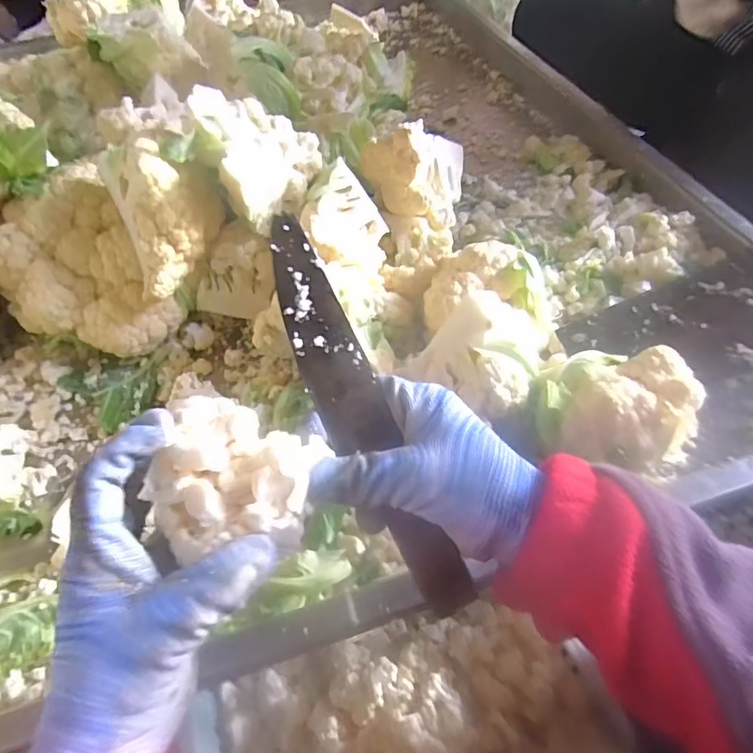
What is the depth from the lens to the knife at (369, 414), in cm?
27.6
